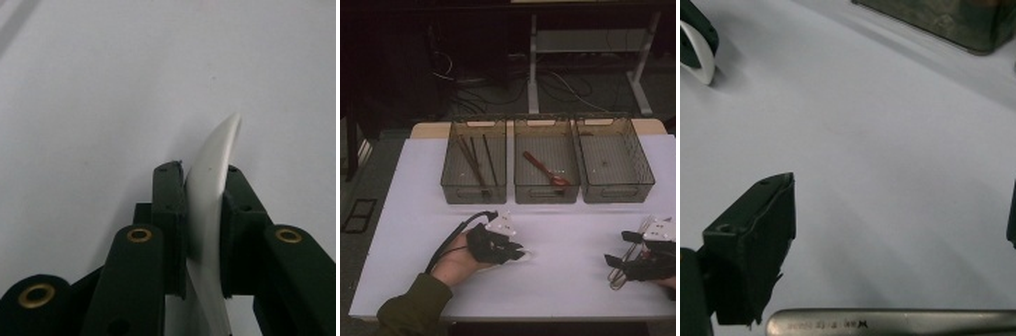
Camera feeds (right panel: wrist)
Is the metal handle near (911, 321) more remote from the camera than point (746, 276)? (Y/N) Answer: Y.
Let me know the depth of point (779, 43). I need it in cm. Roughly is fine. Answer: Its depth is about 25 cm.
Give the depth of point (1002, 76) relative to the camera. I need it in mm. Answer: Roughly 181 mm from the viewpoint.
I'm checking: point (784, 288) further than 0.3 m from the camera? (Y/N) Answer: N.
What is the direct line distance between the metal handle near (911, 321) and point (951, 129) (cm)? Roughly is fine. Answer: Straight line: 10 cm.
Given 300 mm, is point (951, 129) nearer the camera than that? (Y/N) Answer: Y.
